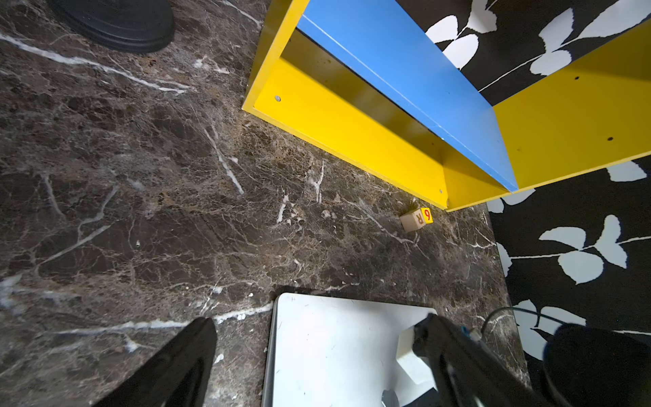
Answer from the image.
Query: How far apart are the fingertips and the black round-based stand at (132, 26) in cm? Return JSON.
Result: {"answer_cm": 33}
